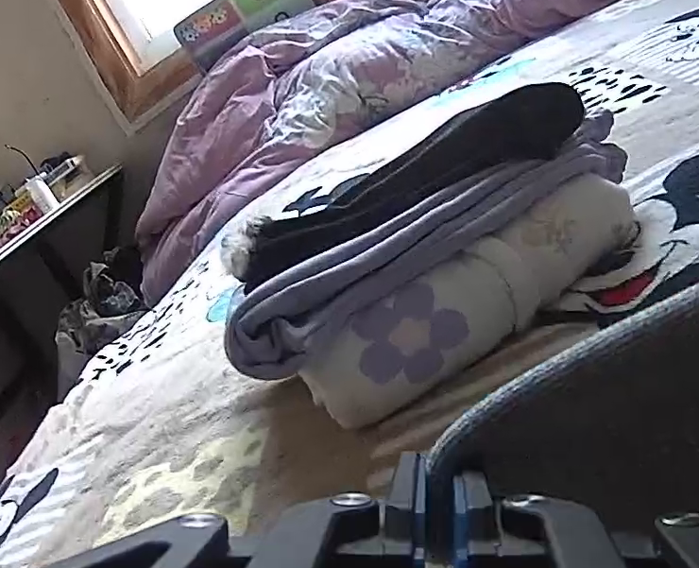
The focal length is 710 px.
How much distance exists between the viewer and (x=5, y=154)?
6.047 feet

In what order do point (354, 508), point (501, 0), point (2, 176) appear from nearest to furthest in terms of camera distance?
1. point (354, 508)
2. point (501, 0)
3. point (2, 176)

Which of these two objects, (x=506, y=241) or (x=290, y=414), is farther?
(x=290, y=414)

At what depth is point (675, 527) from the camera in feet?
0.279

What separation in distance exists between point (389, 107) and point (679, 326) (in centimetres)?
122.2

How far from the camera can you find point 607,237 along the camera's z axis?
0.373 m

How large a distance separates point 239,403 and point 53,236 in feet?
5.361

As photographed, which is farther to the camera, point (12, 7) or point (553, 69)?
point (12, 7)

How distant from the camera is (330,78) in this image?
4.420 feet

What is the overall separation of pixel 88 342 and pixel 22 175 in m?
0.612

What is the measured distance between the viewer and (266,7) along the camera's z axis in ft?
5.310

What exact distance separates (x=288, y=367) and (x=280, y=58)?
1.271 meters

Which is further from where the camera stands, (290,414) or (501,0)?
(501,0)

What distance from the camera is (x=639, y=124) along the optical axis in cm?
54.1

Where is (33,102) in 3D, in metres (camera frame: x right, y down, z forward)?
(-0.891, -0.503, 1.784)

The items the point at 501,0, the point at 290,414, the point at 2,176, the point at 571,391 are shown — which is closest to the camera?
the point at 571,391

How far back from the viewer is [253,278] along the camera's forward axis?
1.232 ft

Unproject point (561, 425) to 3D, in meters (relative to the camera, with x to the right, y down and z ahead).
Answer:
(0.044, 0.029, 0.139)

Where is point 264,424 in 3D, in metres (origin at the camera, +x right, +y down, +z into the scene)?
(-0.054, 0.088, 0.437)

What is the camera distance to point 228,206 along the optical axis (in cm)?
135.8

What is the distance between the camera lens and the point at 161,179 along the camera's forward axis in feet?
5.196

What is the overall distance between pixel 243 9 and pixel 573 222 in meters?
1.460

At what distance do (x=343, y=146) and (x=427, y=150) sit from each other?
867 millimetres
